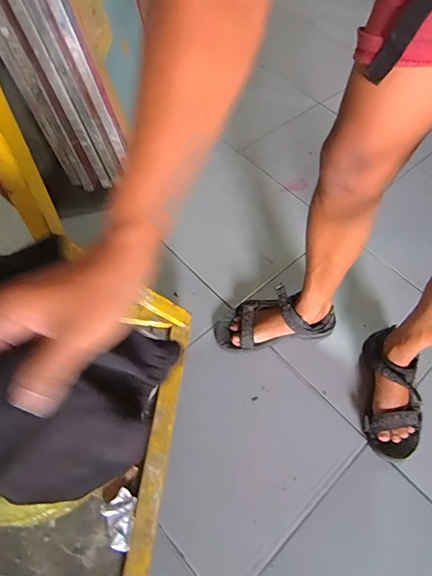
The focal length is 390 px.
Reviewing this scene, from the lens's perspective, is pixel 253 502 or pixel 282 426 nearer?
pixel 253 502

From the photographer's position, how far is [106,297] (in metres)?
0.255

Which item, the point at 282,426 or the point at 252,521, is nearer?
the point at 252,521

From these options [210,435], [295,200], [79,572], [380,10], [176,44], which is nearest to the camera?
[176,44]

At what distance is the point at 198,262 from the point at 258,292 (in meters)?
0.167

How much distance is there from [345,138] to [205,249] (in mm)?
555

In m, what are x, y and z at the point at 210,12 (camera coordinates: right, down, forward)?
(-0.004, -0.191, 0.274)

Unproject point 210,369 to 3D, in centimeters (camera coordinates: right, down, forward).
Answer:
(-1.1, 17.9, 86.1)

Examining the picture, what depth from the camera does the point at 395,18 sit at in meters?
0.405

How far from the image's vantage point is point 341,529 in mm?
872

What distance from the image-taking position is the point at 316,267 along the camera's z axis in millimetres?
716

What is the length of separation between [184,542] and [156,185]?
67.1 cm

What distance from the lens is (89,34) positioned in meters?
0.841

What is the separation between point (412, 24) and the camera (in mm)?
387

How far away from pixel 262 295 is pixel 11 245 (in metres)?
0.591

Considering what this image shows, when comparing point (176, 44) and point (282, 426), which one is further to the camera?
point (282, 426)

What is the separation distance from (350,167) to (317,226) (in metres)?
0.171

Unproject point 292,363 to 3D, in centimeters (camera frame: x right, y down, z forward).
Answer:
(17.1, 16.8, 87.1)

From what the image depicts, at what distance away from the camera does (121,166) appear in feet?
3.306

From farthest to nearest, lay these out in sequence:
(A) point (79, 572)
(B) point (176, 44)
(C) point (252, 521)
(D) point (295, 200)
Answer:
(D) point (295, 200), (C) point (252, 521), (A) point (79, 572), (B) point (176, 44)

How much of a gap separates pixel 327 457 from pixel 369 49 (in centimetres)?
69.5

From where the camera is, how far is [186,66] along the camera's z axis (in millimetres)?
279

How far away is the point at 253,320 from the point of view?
0.874 m
